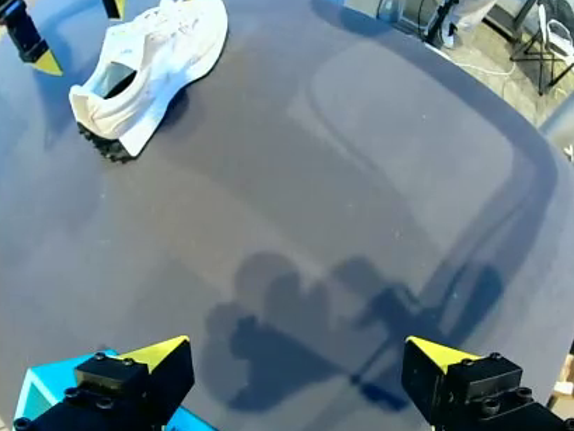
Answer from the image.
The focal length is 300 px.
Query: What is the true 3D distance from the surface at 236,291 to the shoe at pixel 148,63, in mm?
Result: My estimate is 282 mm.
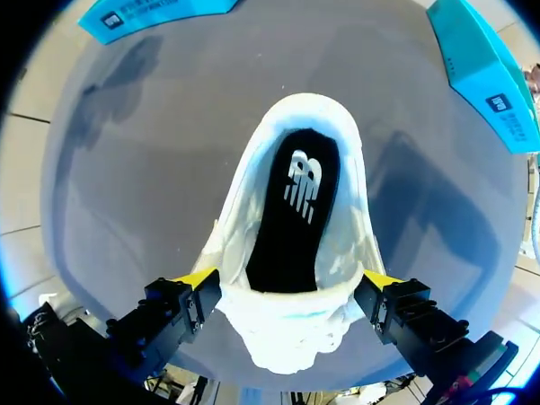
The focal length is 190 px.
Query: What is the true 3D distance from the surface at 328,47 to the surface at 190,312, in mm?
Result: My estimate is 304 mm.
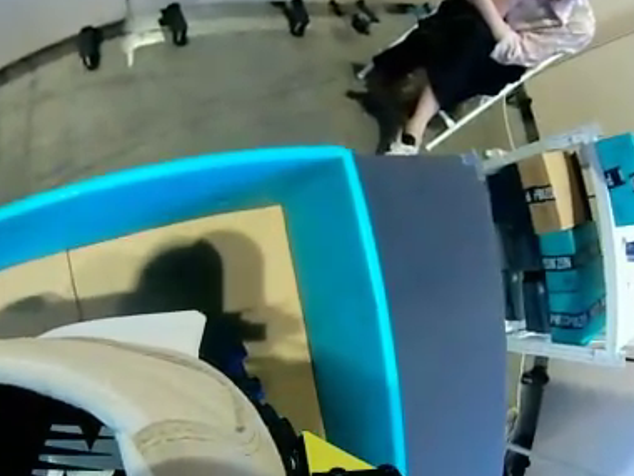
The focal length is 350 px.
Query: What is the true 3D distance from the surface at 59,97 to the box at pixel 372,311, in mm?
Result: My estimate is 1305 mm.
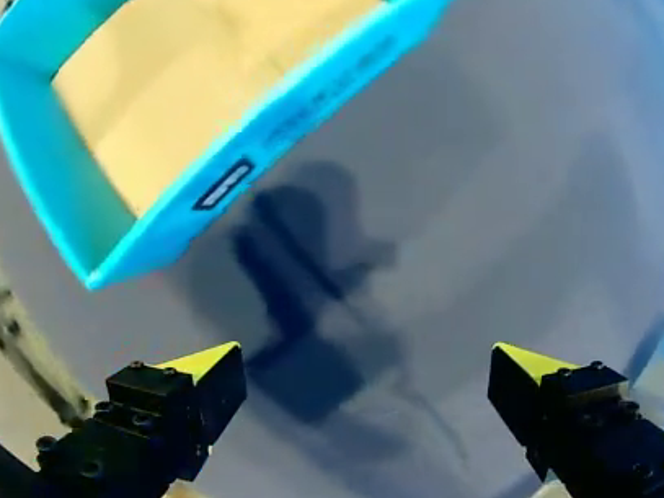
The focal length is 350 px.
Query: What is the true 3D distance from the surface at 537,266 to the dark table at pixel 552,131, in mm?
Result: My estimate is 169 mm.
